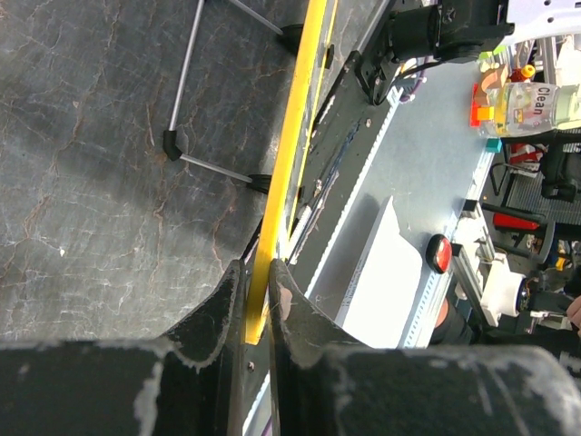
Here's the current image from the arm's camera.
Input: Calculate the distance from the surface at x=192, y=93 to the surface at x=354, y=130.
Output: 25.8 centimeters
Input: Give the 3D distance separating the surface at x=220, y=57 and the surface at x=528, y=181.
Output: 421.4 centimeters
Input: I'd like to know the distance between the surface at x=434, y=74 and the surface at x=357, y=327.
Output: 45.3 centimeters
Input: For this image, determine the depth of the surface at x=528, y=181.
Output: 387.0 centimeters
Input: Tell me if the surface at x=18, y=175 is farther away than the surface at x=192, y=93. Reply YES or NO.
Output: NO
